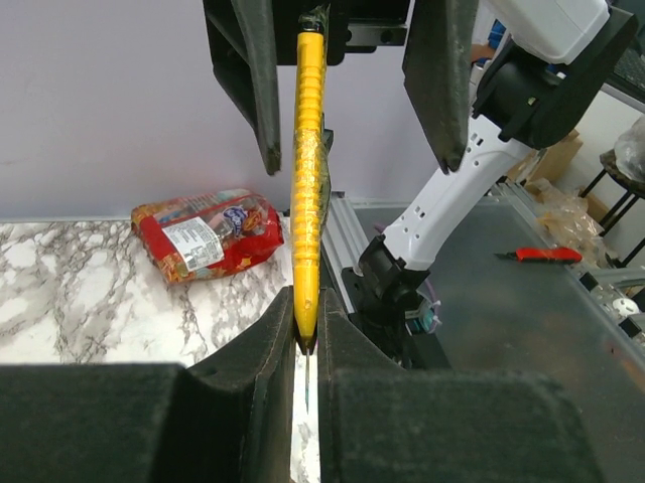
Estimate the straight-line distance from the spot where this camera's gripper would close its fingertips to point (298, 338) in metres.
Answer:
0.055

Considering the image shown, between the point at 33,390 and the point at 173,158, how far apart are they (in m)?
0.700

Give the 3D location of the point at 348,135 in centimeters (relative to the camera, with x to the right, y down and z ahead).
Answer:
(4.3, -20.9, 74.2)

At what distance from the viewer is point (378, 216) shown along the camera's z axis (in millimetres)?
820

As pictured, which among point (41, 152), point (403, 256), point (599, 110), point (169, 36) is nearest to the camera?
point (403, 256)

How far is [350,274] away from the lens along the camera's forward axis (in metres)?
0.679

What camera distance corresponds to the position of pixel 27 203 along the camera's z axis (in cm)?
65.1

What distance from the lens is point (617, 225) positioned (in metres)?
2.034

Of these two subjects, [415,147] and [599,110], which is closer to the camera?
[415,147]

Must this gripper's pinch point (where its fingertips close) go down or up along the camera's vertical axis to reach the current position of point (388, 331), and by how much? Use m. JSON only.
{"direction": "down", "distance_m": 0.111}

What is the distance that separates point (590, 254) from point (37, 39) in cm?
104.5

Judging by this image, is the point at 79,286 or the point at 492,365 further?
the point at 492,365

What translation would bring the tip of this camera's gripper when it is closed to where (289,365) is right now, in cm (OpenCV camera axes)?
(-0.1, 0.5, -7.2)

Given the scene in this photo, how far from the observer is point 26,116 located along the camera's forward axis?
1.844ft

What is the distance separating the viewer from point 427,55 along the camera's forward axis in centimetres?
14.8

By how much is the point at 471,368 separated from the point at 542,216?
48.4 cm

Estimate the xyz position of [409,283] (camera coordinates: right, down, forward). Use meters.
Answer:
(0.113, 0.050, 0.530)

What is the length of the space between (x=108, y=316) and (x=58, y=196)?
0.876ft

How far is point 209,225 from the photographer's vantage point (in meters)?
0.607

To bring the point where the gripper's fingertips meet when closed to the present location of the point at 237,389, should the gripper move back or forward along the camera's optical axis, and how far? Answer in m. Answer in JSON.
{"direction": "back", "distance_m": 0.109}

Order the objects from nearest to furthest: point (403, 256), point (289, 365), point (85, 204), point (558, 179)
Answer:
point (289, 365), point (403, 256), point (85, 204), point (558, 179)

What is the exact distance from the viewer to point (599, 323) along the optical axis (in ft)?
2.359

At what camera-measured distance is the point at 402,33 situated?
185mm

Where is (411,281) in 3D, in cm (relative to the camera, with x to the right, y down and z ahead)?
(11.5, 4.7, 52.8)

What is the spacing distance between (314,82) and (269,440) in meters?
0.114

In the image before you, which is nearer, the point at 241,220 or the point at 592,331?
the point at 241,220

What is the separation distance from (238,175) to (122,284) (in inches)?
10.97
